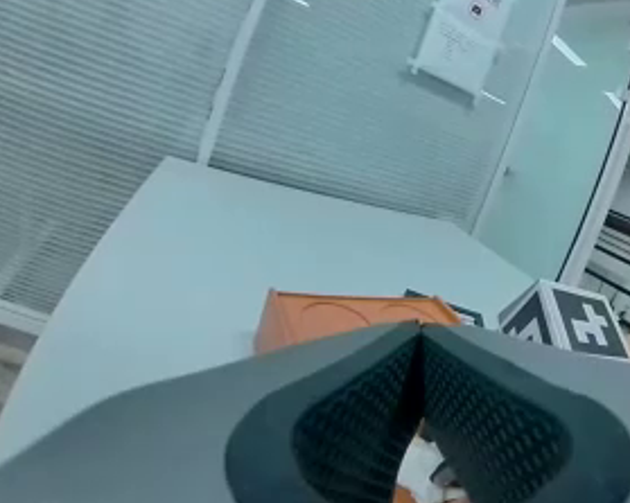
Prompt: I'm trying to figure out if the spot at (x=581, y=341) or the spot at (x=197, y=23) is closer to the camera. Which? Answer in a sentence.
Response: The closer one is the spot at (x=581, y=341).

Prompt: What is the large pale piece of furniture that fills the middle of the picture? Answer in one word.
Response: Table

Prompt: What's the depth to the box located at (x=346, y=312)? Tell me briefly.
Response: 421 millimeters.

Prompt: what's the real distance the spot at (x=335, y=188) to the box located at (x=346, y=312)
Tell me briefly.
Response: Looks like 768 millimeters.

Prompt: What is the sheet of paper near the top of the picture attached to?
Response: The sheet of paper is on the glass partition.

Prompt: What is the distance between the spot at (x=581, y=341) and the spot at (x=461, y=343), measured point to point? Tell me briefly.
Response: About 147 millimeters apart.

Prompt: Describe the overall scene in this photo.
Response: A dark gripper with textured inner fingers reaches over a pale table, with an orange container and a black-and-white patterned cube beyond it. Behind the table is a glass partition with horizontal blinds and a posted notice. A glass door or panel is visible on the right.

